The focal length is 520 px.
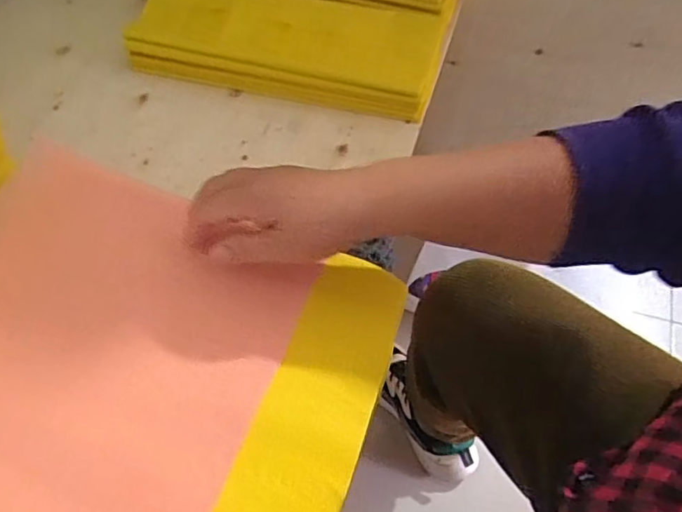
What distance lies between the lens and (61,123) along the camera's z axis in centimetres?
61.0

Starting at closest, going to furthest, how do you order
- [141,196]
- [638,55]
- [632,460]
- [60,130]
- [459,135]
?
[632,460] → [141,196] → [60,130] → [638,55] → [459,135]

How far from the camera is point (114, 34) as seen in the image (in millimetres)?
709

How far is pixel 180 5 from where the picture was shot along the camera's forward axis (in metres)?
0.653

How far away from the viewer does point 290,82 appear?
624mm

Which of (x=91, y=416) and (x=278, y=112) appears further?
(x=278, y=112)

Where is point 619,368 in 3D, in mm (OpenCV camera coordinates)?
(211, 90, 430)

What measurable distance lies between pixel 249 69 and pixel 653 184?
45.2 cm

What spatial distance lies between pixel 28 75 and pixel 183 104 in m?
0.222

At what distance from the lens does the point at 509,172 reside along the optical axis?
0.330m

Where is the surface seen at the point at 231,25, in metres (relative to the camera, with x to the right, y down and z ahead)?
(-0.135, -0.269, 0.640)

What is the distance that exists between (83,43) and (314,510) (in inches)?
27.09

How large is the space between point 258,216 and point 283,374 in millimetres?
107

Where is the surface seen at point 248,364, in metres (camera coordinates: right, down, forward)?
(-0.065, 0.075, 0.345)

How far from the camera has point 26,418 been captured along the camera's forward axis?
310 mm

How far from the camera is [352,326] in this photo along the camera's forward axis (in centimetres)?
37.1

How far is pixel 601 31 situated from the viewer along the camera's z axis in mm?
800

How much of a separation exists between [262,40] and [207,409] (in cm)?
46.2

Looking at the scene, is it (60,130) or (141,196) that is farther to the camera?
(60,130)

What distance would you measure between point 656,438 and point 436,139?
74.0 cm

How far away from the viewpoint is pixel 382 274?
40.0 cm

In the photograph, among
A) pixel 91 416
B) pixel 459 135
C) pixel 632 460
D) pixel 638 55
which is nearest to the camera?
pixel 632 460

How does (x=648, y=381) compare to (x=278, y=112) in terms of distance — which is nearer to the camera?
(x=648, y=381)
